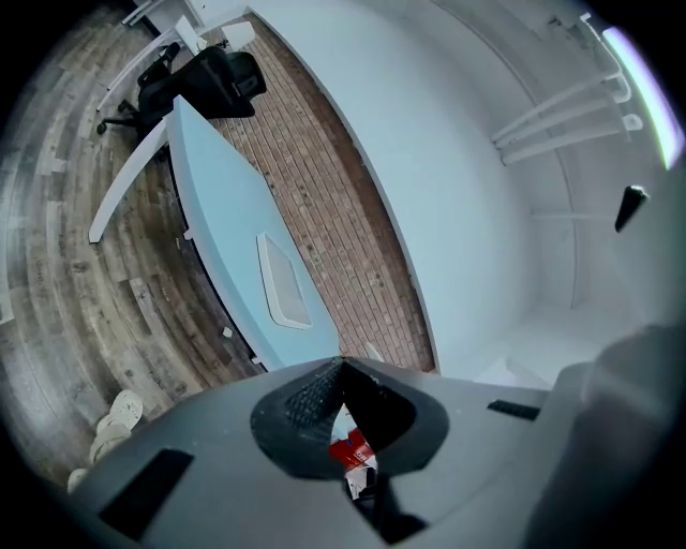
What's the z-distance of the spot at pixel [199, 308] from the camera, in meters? Roughly 0.90 meters.
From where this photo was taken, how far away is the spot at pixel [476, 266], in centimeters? Estimated at 112 centimeters.
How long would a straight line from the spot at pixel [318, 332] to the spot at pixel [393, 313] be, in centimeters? Looks like 76 centimeters.
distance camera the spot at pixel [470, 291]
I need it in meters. About 1.15 meters.
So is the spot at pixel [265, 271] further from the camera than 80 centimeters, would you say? no
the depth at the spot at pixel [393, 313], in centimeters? The depth is 127 centimeters.
